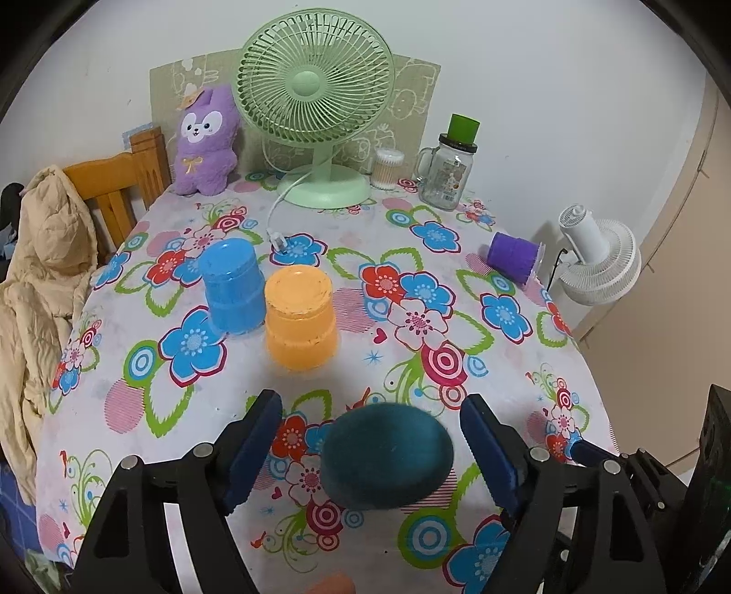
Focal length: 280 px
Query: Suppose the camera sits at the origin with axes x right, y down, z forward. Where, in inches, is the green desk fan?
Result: (-2.0, -11.3, 9.8)
